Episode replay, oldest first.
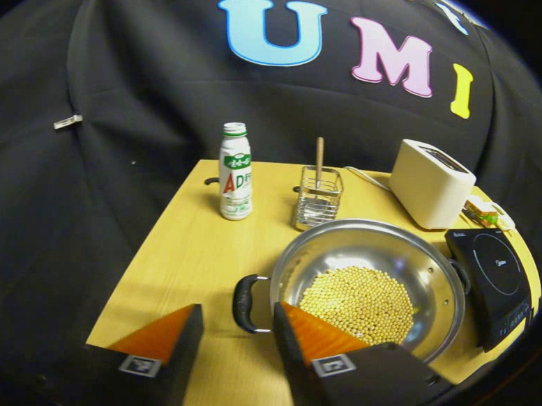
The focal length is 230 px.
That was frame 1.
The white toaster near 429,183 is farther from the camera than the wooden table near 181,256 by six centimetres.
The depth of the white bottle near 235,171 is thirty-eight centimetres.
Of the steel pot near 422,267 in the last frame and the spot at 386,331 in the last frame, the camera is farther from the steel pot near 422,267 in the last frame.
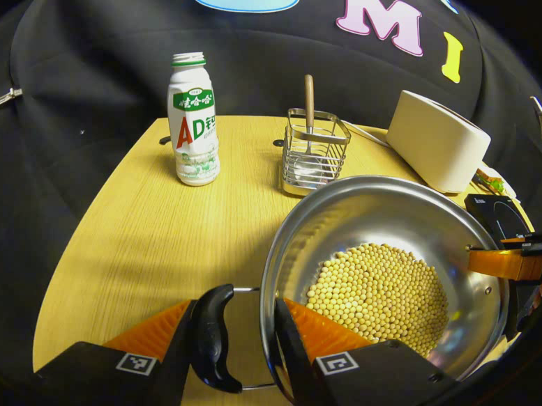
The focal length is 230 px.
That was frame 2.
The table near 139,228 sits twenty-two centimetres from the camera.
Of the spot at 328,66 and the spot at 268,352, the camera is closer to the spot at 268,352.
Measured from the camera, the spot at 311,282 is nineteen centimetres away.
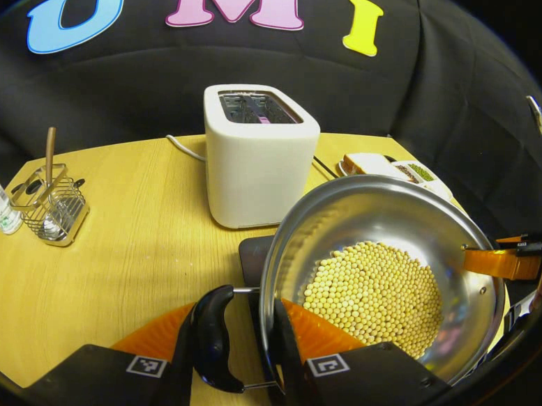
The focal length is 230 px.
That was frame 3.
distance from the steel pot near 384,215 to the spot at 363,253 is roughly five centimetres
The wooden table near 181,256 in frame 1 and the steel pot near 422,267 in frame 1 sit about thirty-nine centimetres from each other.
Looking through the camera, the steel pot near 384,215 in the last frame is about twenty-two centimetres away.
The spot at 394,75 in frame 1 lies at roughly fifty-three centimetres from the camera.
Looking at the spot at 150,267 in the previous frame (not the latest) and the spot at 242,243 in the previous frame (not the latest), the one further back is the spot at 242,243 in the previous frame (not the latest).
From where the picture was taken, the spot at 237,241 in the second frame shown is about twenty-three centimetres away.
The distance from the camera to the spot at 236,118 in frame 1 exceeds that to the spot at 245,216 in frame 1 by eighteen centimetres.
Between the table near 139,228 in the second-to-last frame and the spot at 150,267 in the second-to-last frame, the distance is six centimetres.
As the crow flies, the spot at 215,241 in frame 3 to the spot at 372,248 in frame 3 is eighteen centimetres.
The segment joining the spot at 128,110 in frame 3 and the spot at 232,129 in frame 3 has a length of forty-three centimetres.
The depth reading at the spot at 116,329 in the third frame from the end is nineteen centimetres.
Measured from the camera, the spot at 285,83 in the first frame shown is fifty-six centimetres away.
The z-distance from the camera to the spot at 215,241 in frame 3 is twenty-six centimetres.
